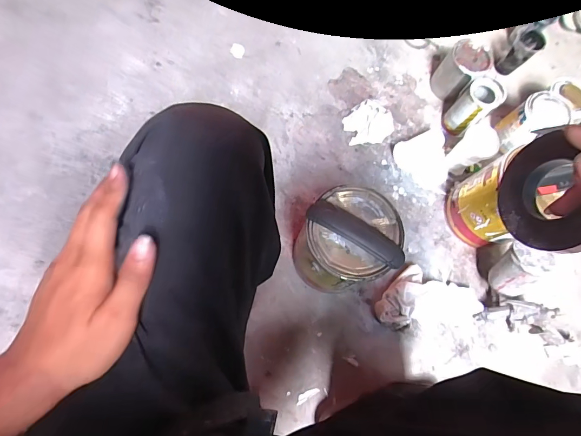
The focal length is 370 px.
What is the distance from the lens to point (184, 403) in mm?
319

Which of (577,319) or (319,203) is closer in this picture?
(319,203)

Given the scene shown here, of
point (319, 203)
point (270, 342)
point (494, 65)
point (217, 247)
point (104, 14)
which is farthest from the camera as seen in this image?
point (494, 65)

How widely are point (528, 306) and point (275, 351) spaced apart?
0.520 metres

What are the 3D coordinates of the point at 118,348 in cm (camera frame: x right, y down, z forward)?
(-12.6, 9.6, 26.9)

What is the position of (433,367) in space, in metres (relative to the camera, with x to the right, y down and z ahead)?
(0.300, 0.314, 0.773)

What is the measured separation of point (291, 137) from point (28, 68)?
630mm

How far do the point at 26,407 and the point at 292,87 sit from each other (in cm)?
83.4

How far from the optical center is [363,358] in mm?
759

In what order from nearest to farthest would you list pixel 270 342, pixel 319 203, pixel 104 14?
pixel 319 203
pixel 270 342
pixel 104 14

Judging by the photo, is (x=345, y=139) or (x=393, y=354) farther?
(x=345, y=139)

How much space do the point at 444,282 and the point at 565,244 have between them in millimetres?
640

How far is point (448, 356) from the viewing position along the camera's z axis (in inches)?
30.88

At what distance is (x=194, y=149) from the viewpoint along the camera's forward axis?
11.31 inches

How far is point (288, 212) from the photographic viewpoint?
832mm

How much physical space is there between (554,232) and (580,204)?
0.022 metres

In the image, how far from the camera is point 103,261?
27.6cm

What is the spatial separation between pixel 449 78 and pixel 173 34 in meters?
0.707

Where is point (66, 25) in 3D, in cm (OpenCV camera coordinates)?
(-54.7, -47.0, 89.7)

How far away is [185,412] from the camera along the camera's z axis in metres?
0.317

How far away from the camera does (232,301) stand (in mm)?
328

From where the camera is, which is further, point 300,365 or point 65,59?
point 65,59

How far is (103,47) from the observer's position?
2.937 ft
